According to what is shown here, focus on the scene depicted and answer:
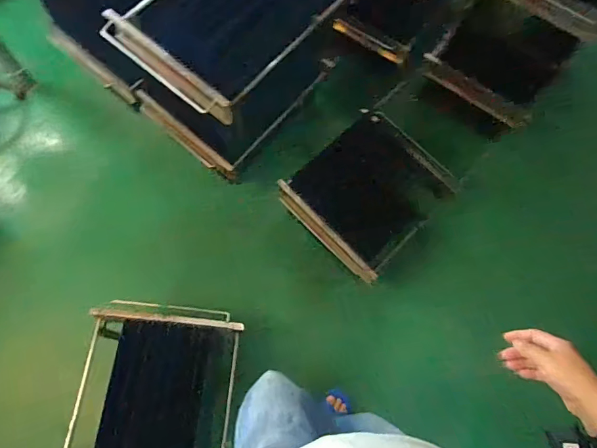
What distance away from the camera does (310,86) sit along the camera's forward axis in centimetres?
143.7

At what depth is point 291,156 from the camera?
151.0cm

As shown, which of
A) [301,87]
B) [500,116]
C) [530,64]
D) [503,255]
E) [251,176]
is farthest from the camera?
[251,176]

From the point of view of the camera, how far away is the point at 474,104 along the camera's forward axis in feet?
4.540

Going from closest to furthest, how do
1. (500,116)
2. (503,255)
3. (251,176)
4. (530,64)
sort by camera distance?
(503,255) → (530,64) → (500,116) → (251,176)

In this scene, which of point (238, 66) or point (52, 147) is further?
point (52, 147)

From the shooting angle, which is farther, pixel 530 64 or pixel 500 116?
pixel 500 116

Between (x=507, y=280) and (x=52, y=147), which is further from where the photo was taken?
(x=52, y=147)

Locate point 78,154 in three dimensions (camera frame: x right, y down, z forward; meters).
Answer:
(-0.876, -0.280, 1.663)

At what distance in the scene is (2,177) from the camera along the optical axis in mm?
1502

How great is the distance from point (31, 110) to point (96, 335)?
991mm

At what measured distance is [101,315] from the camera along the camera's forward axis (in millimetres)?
1143

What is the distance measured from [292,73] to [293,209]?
17.91 inches

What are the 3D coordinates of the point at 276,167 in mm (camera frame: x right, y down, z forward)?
(-81, -210, 1546)

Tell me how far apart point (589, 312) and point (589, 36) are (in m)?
0.754

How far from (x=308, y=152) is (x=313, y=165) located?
0.051 meters

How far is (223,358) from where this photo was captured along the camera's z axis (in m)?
1.185

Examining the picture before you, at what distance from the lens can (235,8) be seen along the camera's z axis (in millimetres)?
1245

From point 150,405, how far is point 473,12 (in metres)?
1.396

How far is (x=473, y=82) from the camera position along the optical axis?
134.9 cm

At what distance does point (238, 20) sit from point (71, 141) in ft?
2.931

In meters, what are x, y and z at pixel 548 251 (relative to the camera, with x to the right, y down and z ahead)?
(0.481, 0.051, 0.832)

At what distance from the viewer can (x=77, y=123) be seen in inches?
68.31
